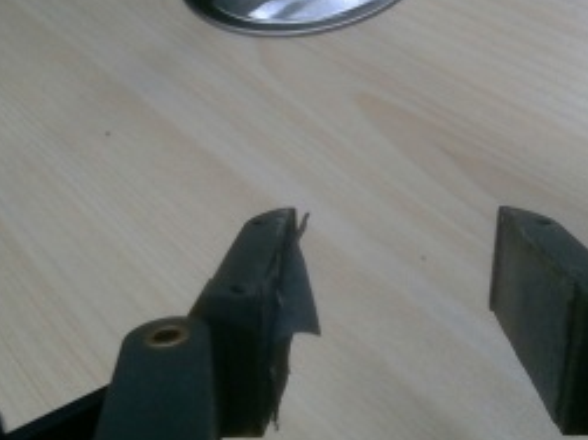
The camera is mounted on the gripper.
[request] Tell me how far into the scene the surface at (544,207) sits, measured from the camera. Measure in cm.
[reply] The camera is 18.8 centimeters from the surface at (544,207).
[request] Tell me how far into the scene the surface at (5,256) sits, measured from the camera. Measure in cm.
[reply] The camera is 22.8 centimeters from the surface at (5,256).
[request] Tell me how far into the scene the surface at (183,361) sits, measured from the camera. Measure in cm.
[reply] The camera is 6.6 centimeters from the surface at (183,361).
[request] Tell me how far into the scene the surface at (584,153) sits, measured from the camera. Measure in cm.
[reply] The camera is 19.6 centimeters from the surface at (584,153).
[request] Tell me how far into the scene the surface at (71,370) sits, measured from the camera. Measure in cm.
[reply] The camera is 19.4 centimeters from the surface at (71,370).
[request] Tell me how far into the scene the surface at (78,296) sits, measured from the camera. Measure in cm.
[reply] The camera is 21.0 centimeters from the surface at (78,296).
